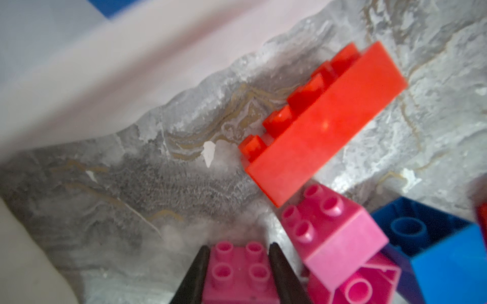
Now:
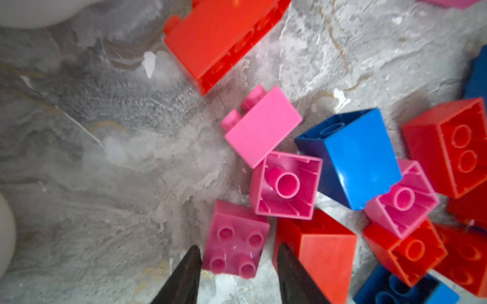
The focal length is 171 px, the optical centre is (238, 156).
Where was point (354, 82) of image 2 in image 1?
[427, 161]
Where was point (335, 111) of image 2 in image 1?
[403, 192]
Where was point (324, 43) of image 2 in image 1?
[395, 121]
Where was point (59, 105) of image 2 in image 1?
[120, 197]
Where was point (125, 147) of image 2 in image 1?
[182, 235]
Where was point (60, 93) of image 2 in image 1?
[122, 186]
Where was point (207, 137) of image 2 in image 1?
[264, 223]
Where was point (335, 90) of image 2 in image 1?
[405, 170]
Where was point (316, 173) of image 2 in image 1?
[393, 282]
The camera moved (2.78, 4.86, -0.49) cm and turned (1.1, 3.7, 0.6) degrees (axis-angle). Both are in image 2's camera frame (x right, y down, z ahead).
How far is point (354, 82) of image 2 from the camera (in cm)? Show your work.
Match in image 1: (427, 161)
Lens distortion: small
Corrected for the turn = (427, 161) rotated by (-1.1, -3.7, -0.6) degrees = (404, 162)
Disparity in y = 162 - 82 = 80 px
Pixels from centre = 162 - 156 = 6 px
Depth = (focal length * move down - pixels from centre * move ahead) / disparity = (171 * 4.86 - 6 * (-0.49)) / 80 = (831.06 - (-2.94)) / 80 = 834 / 80 = 10.4 cm
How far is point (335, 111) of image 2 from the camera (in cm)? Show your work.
Match in image 1: (403, 192)
Lens distortion: small
Corrected for the turn = (403, 192) rotated by (-1.1, -3.7, -0.6) degrees = (384, 192)
Disparity in y = 192 - 111 = 81 px
Pixels from centre = 192 - 156 = 36 px
Depth = (focal length * move down - pixels from centre * move ahead) / disparity = (171 * 4.86 - 36 * (-0.49)) / 81 = (831.06 - (-17.64)) / 81 = 848.7 / 81 = 10.5 cm
